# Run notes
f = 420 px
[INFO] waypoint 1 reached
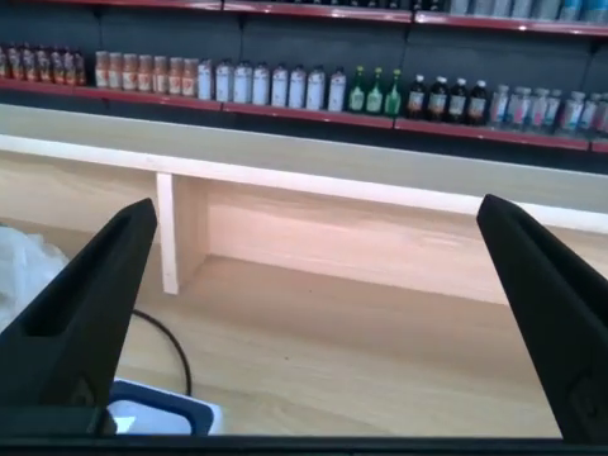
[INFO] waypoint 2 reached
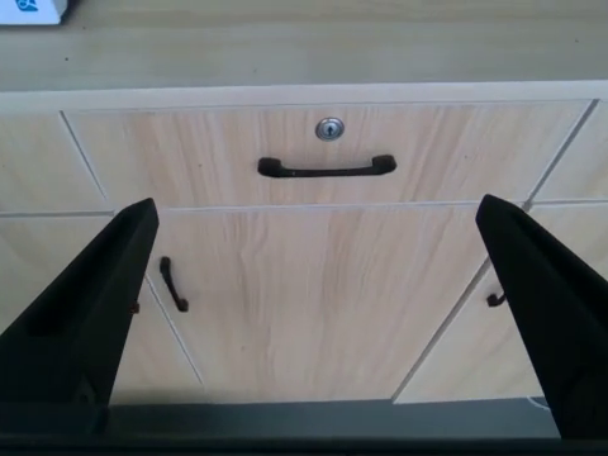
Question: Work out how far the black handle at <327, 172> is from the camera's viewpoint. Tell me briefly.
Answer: Close to 37.9 centimeters.

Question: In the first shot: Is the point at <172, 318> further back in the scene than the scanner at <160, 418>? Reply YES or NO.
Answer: YES

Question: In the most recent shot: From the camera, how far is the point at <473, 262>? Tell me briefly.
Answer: 57.4 centimeters or so.

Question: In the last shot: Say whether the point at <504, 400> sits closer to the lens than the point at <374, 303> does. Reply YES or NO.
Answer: NO

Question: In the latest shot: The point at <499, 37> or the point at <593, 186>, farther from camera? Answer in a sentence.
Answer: The more distant is the point at <593, 186>.

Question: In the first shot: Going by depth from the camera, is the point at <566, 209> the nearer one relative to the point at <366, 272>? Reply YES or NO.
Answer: YES

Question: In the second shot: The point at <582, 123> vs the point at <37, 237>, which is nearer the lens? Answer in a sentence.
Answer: The nearer one is the point at <582, 123>.

